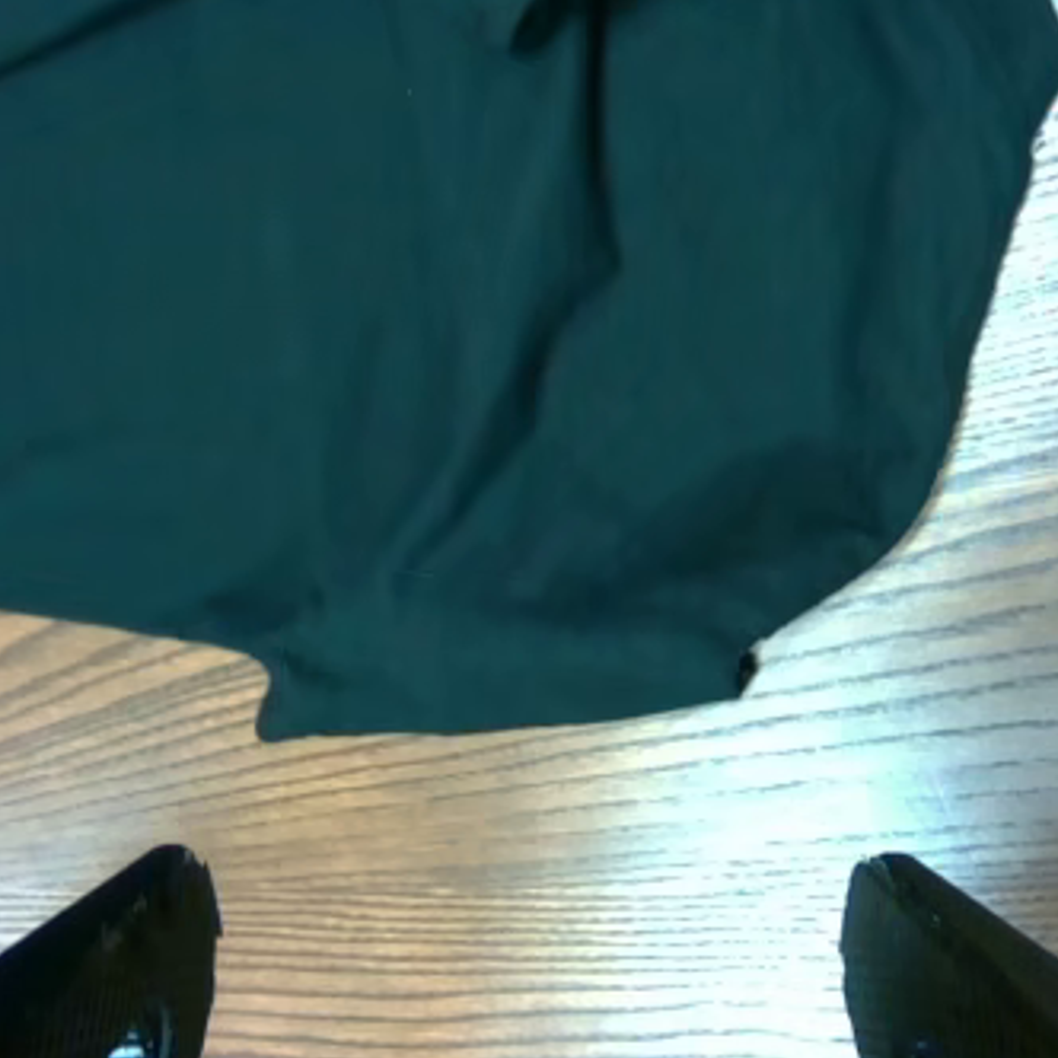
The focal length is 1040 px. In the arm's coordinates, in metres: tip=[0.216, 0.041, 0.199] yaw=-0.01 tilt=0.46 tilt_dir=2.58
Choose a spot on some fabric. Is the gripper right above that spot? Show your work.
Fabric: pixel (339, 313)
Spot straight below the gripper: (809, 540)
Gap right in the picture ≈ -0.156 m
Gap up in the picture ≈ 0.055 m
Picture right, in the arm's axes = (cos(yaw), sin(yaw)) = (cos(-0.01), sin(-0.01)) = (1.000, -0.010)
Picture up, in the arm's axes = (-sin(yaw), cos(yaw)) = (0.010, 1.000)
Move = gap right · picture right + gap up · picture up = -0.156 · (1.000, -0.010) + 0.055 · (0.010, 1.000) = (-0.155, 0.057) m
Target = tip + move = (0.216, 0.041) + (-0.155, 0.057) = (0.061, 0.098) m
Length of the move = √((-0.155)² + 0.057²) = 0.165 m
Lined up (within 0.02 m)? 0.165 ≥ 0.02, so no
